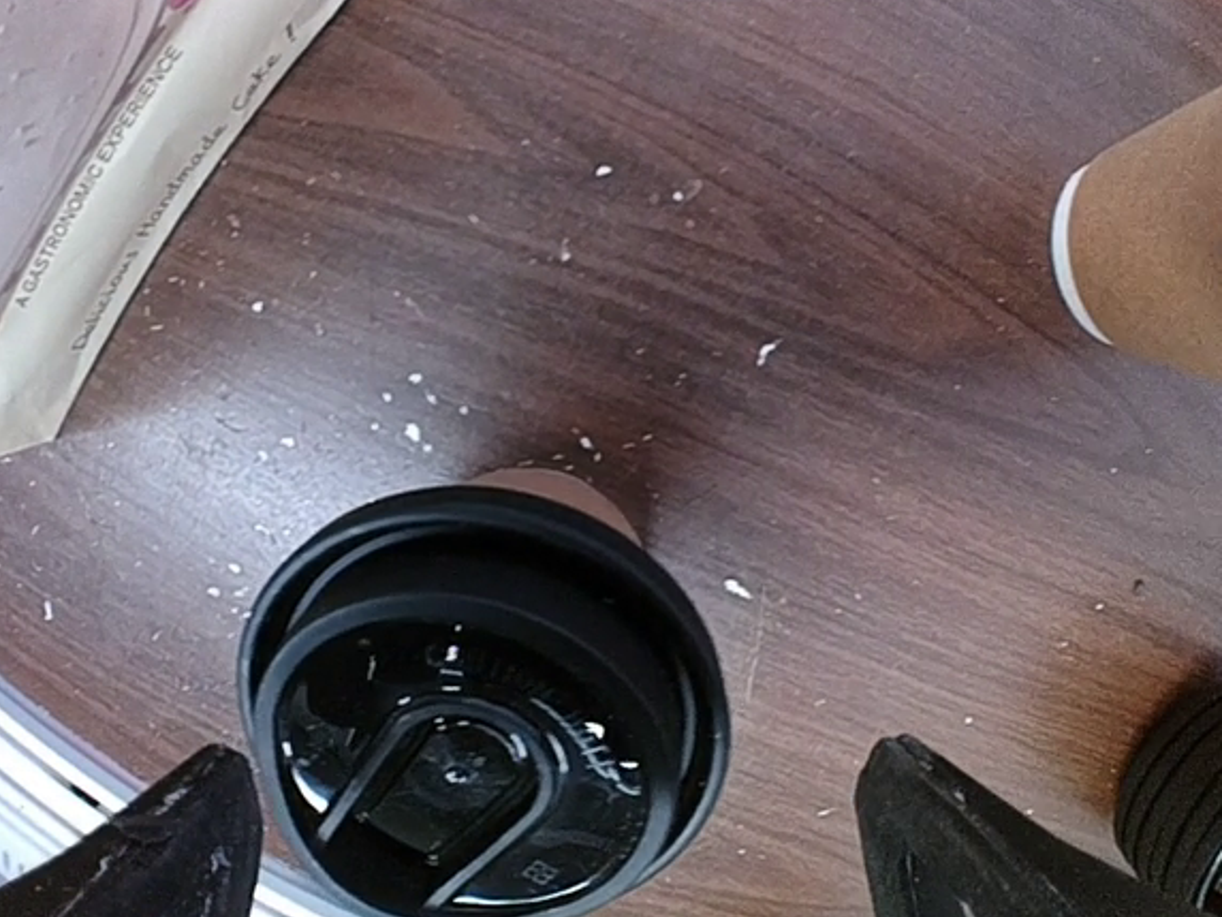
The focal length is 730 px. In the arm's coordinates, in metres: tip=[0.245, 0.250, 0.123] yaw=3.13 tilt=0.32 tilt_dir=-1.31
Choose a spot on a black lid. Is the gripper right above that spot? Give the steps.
Black lid: at (483, 700)
Spot straight below the gripper: (563, 772)
Offset right in the picture ~ -0.011 m
Offset up in the picture ~ 0.013 m
Picture right, in the arm's axes = (cos(yaw), sin(yaw)) = (cos(3.13), sin(3.13)) = (-1.000, 0.012)
Picture up, in the arm's axes = (-sin(yaw), cos(yaw)) = (-0.012, -1.000)
Move = offset right * picture right + offset up * picture up = -0.011 * (-1.000, 0.012) + 0.013 * (-0.012, -1.000) = (0.011, -0.013) m
Goal = tip + move = (0.245, 0.250) + (0.011, -0.013) = (0.256, 0.237) m
Length of the move = sqrt(0.011**2 + (-0.013)**2) = 0.017 m
Lined up (within 0.02 m)? 0.017 < 0.02, so yes
